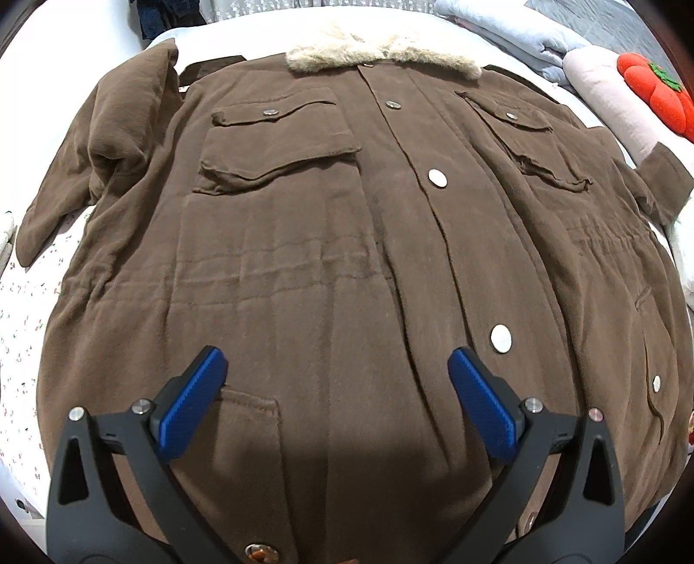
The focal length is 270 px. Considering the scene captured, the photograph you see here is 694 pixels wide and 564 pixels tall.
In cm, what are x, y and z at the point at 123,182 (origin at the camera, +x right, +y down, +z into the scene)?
(-15.6, -6.9, 13.9)

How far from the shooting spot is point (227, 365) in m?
0.109

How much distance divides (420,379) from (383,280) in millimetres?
51

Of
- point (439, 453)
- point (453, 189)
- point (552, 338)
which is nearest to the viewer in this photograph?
point (439, 453)

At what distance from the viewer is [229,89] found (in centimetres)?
23.6

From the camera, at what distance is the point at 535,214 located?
14.3 cm

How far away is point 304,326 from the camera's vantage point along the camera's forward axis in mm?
120

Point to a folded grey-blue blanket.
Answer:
(498, 21)

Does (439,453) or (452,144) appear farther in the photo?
(452,144)

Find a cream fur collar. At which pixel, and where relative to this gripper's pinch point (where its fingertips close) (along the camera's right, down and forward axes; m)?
(382, 57), offset (0.059, -0.321, 0.125)

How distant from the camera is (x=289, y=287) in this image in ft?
0.426

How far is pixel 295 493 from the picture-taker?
8.5 centimetres

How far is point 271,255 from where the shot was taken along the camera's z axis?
0.455ft

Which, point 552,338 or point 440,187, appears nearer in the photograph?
point 552,338

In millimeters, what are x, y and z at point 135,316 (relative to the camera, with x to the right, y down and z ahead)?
(-110, 22, 114)

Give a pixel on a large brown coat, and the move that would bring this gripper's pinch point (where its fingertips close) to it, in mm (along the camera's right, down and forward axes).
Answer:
(325, 260), offset (-6, -43, 5)

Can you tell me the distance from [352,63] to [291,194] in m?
0.235

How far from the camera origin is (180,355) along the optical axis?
11.3 centimetres

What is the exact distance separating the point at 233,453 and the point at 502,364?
0.427 ft

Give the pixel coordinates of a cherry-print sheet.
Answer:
(26, 303)

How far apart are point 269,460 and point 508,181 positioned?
226mm
